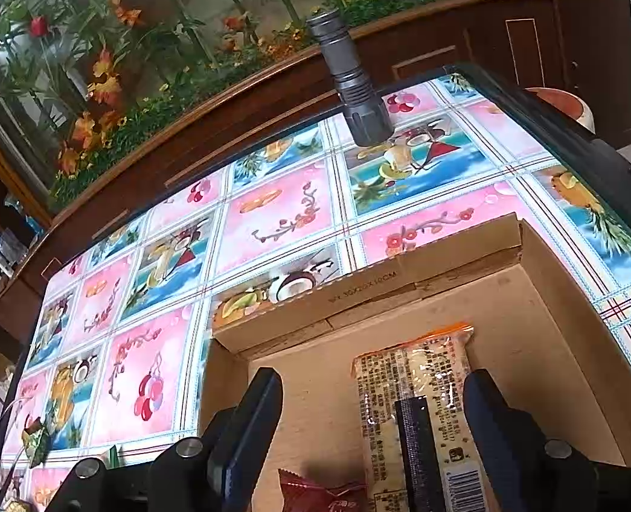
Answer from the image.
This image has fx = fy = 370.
Question: Which is farther from the spot the photo was taken from, the spot at pixel [185, 316] or the spot at pixel [365, 366]? Use a full sentence.
Answer: Of the spot at pixel [185, 316] and the spot at pixel [365, 366], the one with the larger depth is the spot at pixel [185, 316].

Question: Which is farther from the spot the photo was taken from, the spot at pixel [306, 193] or the spot at pixel [345, 388]? Use a full sentence.
Answer: Of the spot at pixel [306, 193] and the spot at pixel [345, 388], the one with the larger depth is the spot at pixel [306, 193].

Question: Which is farther from the spot the photo was taken from, the spot at pixel [470, 77] or the spot at pixel [470, 31]? Use a full sentence.
Answer: Of the spot at pixel [470, 77] and the spot at pixel [470, 31], the one with the larger depth is the spot at pixel [470, 31].

